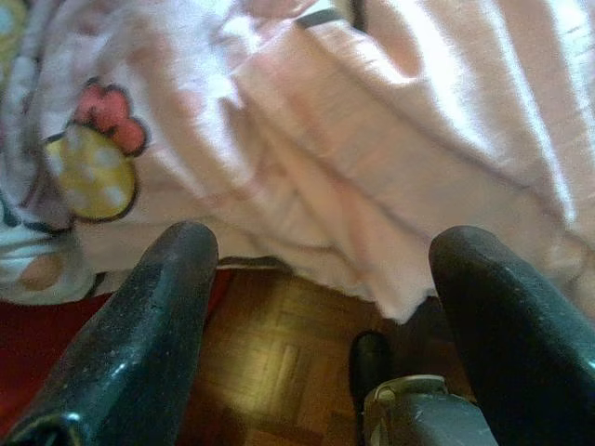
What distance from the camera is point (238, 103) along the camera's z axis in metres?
0.216

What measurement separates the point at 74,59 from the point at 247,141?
0.119 m

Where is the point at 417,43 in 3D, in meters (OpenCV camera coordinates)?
(0.055, -0.084, 0.168)

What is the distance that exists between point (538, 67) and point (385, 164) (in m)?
0.082

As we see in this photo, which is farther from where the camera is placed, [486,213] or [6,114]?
[6,114]

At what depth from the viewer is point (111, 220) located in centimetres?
24.2

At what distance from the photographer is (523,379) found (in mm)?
64

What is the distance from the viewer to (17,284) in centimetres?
26.6

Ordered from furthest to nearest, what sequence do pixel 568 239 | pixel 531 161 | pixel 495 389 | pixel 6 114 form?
pixel 6 114 > pixel 568 239 > pixel 531 161 > pixel 495 389

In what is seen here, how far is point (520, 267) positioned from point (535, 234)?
15.3 centimetres

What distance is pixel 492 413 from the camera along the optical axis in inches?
2.87

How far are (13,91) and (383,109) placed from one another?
23.0 cm

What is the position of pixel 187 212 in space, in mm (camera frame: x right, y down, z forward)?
(-71, -9, 239)

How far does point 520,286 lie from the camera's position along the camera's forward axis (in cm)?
6.8

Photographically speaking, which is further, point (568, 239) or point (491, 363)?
point (568, 239)

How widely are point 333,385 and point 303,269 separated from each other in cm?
40.9

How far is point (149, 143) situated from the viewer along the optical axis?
213mm

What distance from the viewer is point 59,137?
9.06 inches

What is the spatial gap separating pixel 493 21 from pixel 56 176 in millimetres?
259

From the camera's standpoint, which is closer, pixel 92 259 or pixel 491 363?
pixel 491 363

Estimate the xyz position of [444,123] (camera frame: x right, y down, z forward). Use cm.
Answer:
(6.8, -4.8, 17.0)

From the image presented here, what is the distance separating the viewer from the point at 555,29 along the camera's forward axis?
0.166 m

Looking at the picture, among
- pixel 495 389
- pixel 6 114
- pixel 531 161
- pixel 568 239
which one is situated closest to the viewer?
pixel 495 389
